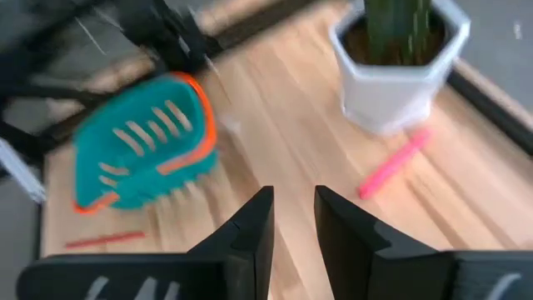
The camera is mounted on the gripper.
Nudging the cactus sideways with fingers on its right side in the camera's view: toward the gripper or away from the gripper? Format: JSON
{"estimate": "toward the gripper"}

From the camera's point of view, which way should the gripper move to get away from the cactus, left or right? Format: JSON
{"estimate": "left"}

